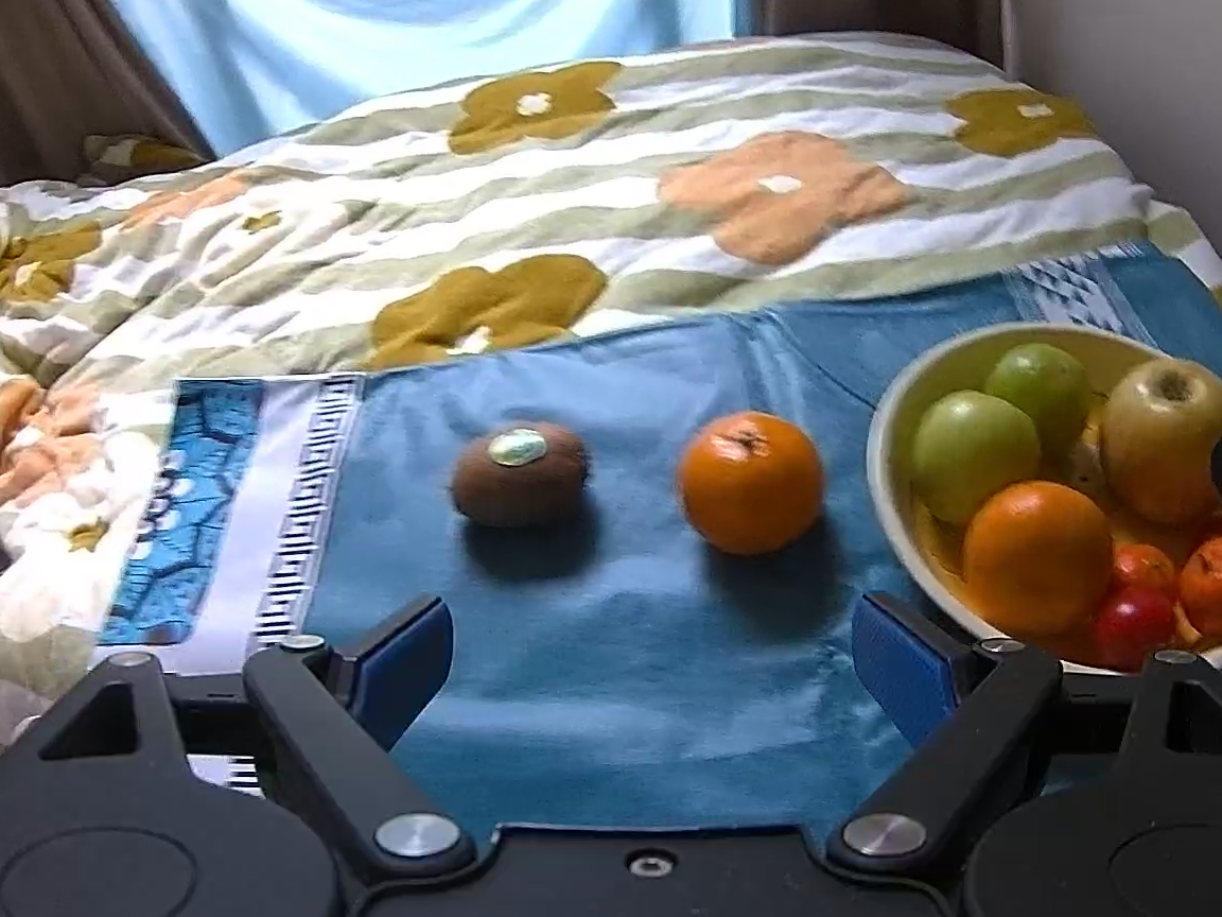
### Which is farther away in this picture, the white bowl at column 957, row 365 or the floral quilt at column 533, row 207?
the floral quilt

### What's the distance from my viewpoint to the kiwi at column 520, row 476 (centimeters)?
about 35 cm

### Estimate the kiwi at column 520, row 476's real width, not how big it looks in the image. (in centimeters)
about 6 cm

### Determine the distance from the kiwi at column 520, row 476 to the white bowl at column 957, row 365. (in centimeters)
about 21 cm

